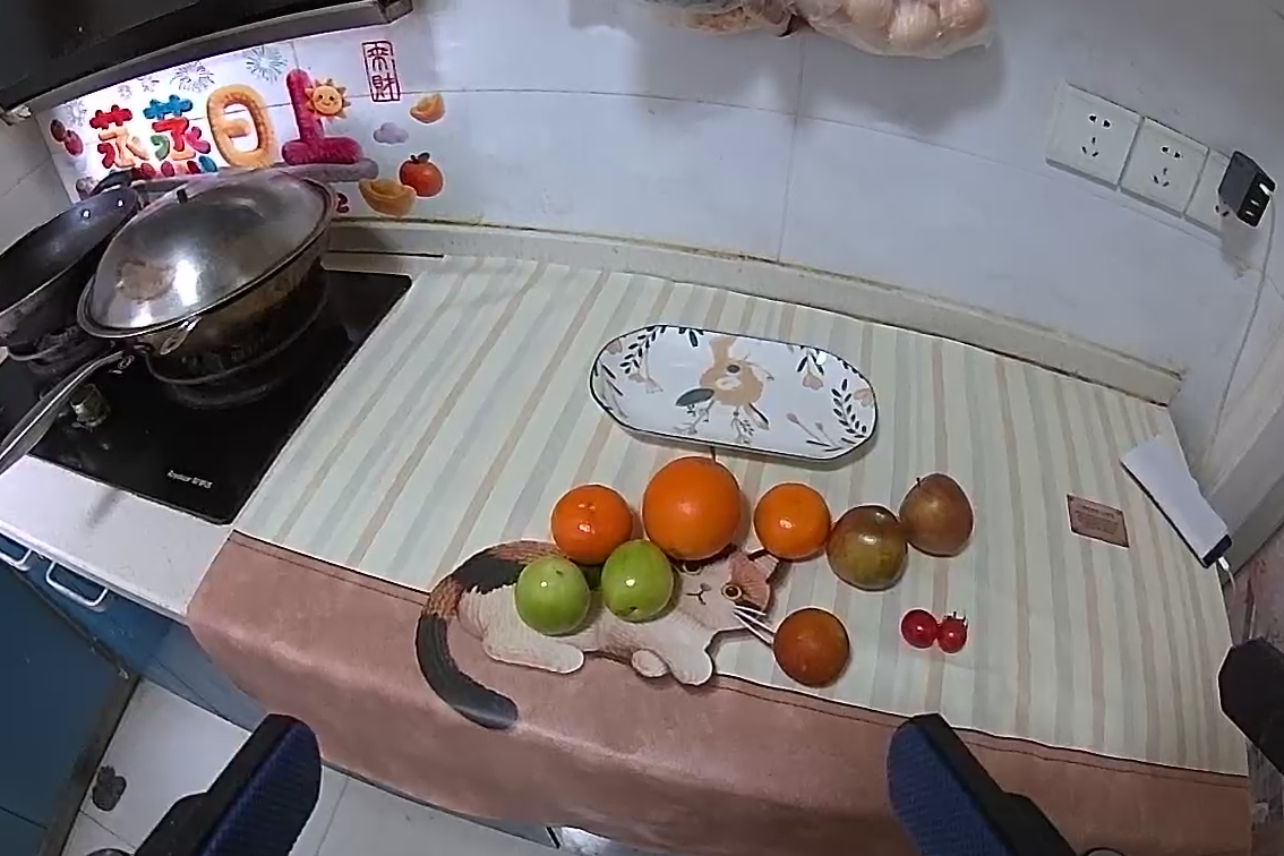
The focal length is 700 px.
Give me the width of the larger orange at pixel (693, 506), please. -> 8.0 centimeters
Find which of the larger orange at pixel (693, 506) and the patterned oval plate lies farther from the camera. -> the patterned oval plate
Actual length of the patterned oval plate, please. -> 28.4 centimeters
